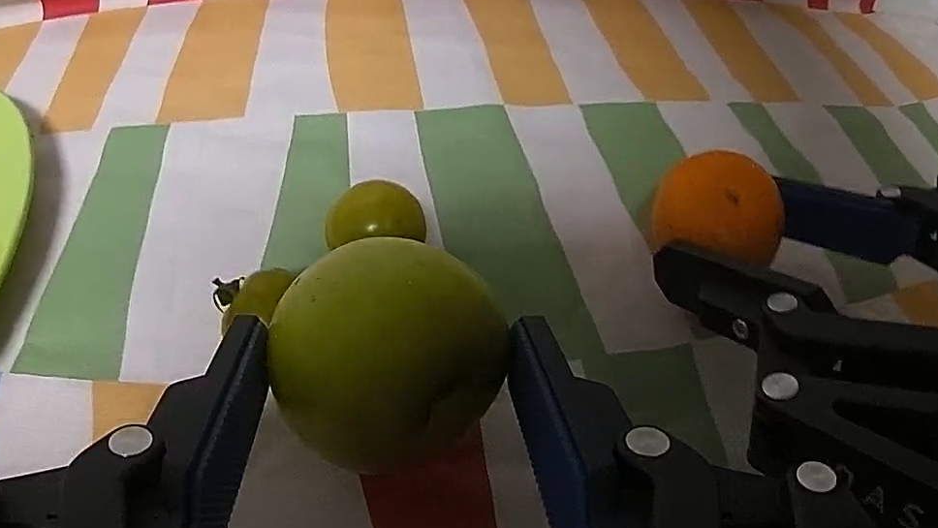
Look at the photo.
Question: If the screen darkens row by row starting at the top, which of the large green fruit at x=386, y=359 or the orange at x=720, y=202 goes dark first?
Answer: the orange

Question: Suppose the photo is turned upside down. Does the orange at x=720, y=202 end up nearer the top than the large green fruit at x=386, y=359?
Answer: no

Question: Measuring horizontal pixel position from the image's left edge, is the large green fruit at x=386, y=359 nearer to that edge than the orange at x=720, y=202?
Answer: yes

Question: If the arm on the image's left takes whichever of the two is further left, which does it take, the large green fruit at x=386, y=359 or the orange at x=720, y=202?
Answer: the large green fruit

